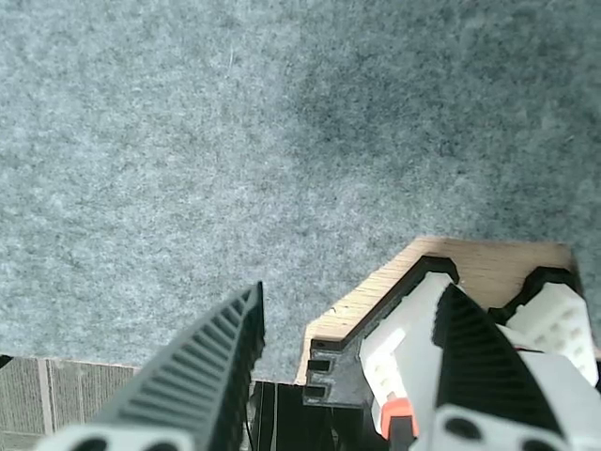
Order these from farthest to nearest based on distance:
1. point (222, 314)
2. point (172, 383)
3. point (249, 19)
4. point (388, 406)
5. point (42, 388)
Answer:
1. point (42, 388)
2. point (388, 406)
3. point (249, 19)
4. point (222, 314)
5. point (172, 383)

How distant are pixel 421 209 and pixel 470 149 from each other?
0.030 m

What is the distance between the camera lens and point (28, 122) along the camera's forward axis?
16.3 centimetres

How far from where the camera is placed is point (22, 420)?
112.6 centimetres

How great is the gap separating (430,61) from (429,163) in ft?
0.124

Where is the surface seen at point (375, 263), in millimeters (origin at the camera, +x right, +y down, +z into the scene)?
(33, 16, 184)

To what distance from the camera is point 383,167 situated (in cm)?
17.0

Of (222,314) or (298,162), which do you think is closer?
(222,314)

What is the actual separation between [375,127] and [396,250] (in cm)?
5.3

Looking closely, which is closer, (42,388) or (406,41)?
(406,41)

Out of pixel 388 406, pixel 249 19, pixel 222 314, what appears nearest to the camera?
pixel 222 314

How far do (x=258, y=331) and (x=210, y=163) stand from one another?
79mm

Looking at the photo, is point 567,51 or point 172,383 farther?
point 567,51

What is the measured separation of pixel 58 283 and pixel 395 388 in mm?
162

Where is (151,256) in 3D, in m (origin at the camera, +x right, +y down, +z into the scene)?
(-0.065, 0.013, 0.188)

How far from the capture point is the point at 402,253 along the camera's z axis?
191 mm

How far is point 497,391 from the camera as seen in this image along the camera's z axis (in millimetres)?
85

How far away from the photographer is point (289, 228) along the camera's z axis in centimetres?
18.2

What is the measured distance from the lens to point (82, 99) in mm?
160

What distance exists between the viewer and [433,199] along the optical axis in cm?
17.4

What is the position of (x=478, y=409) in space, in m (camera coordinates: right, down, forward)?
(0.034, 0.034, 0.080)

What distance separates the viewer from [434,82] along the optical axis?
158 millimetres

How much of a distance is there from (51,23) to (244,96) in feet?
0.233
